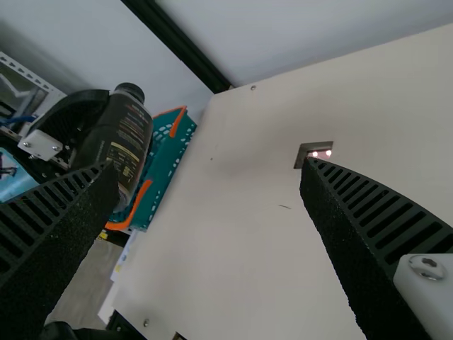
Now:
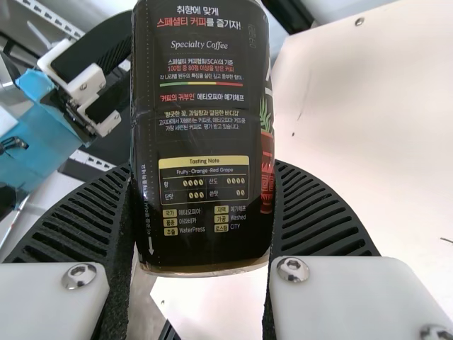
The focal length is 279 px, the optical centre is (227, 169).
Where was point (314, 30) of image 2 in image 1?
[228, 92]
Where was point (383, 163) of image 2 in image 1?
[257, 170]
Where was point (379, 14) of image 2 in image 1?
[262, 84]
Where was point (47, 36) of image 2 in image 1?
[17, 85]
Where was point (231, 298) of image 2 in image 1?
[164, 276]
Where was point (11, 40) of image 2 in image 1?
out of view
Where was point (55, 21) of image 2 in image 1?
[27, 74]
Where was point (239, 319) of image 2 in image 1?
[169, 288]
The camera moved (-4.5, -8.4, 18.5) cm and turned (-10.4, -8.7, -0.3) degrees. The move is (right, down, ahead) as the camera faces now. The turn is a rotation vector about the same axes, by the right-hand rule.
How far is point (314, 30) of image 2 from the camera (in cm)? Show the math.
Same point in image 1: (228, 92)
Lens distortion: small
Without the rotation = (228, 92) rotated by (10.4, 8.7, 0.3) degrees = (273, 33)
Parallax in x = 273 - 314 = -41 px
Pixels from centre = 273 - 227 = 46 px
Depth = (focal length × move right - pixels from centre × move ahead) / parallax = (279 × (-4.5) - 46 × 18.5) / (-41) = (-1255.5 - 851) / (-41) = -2106.5 / (-41) = 51.4 cm
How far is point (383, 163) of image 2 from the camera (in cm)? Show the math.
Same point in image 1: (257, 170)
Lens distortion: small
Without the rotation = (257, 170) rotated by (10.4, 8.7, 0.3) degrees = (302, 118)
Parallax in x = 302 - 383 = -81 px
Pixels from centre = 302 - 227 = 75 px
Depth = (focal length × move right - pixels from centre × move ahead) / parallax = (279 × (-4.5) - 75 × 18.5) / (-81) = (-1255.5 - 1387.5) / (-81) = -2643 / (-81) = 32.6 cm
